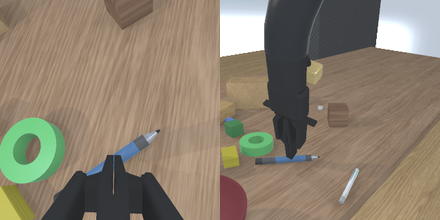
what is distance of the block at pixel [13, 205] to the camera
A: 6.3 inches
B: 13.5 inches
A
Estimate depth: point [104, 127].
A: 4.4 inches
B: 7.2 inches
B
I want to know how far point [217, 51] is from the camera.
A: 13.4 inches
B: 7.2 inches
B
Would you say point [38, 213] or point [68, 79] is farther from the camera?
A: point [38, 213]
B: point [68, 79]
B
